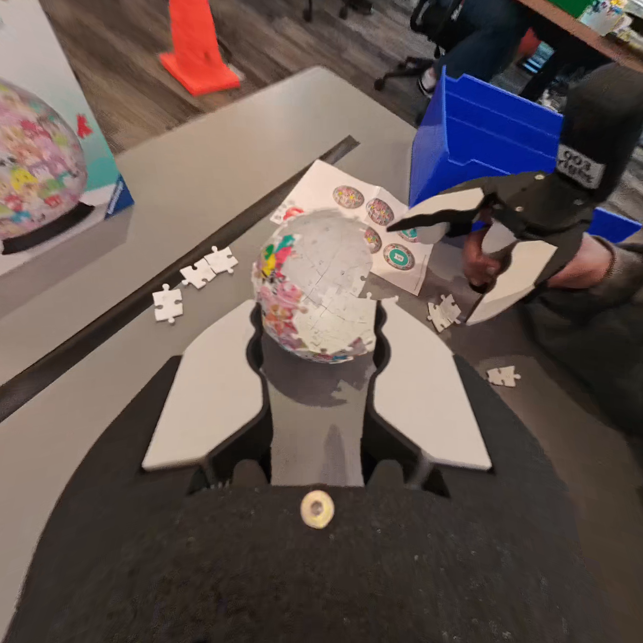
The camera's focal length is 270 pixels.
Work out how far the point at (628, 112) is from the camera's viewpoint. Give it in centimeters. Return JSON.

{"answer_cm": 15.8}

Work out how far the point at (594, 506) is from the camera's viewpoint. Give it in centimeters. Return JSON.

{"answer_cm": 28.4}

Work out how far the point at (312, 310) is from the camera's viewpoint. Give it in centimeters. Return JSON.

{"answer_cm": 18.1}

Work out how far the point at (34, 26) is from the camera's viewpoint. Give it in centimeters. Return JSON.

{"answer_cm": 17.0}

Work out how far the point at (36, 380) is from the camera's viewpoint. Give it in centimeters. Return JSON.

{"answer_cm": 21.7}

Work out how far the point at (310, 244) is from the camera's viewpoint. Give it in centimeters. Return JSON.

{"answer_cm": 18.3}

